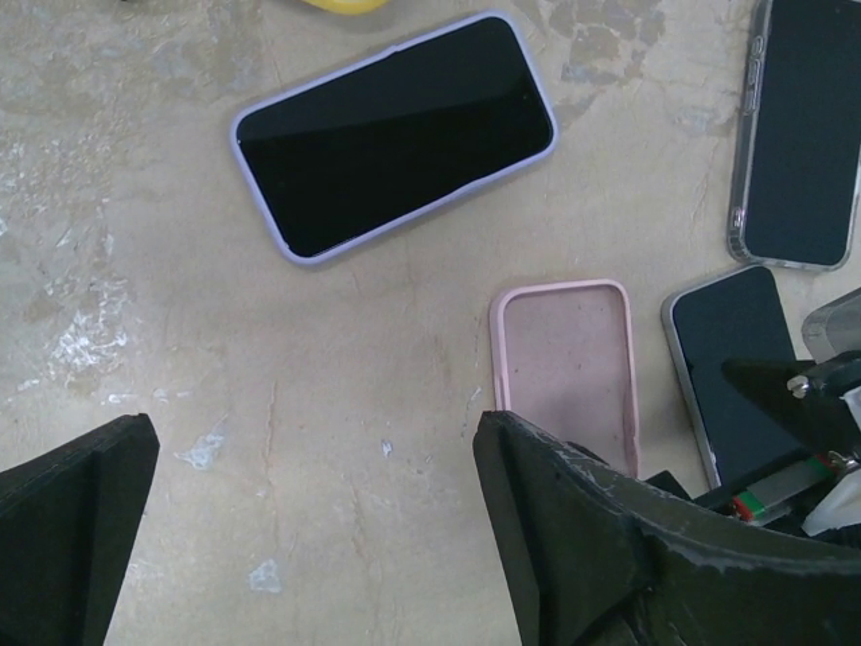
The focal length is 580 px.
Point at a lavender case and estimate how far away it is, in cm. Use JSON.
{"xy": [475, 185], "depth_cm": 27.5}
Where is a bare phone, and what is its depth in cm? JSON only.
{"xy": [811, 50], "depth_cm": 31.2}
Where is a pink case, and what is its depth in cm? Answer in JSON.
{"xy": [563, 322], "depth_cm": 30.1}
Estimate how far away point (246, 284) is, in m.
0.270
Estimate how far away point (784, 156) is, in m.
0.313
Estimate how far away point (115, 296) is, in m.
0.259
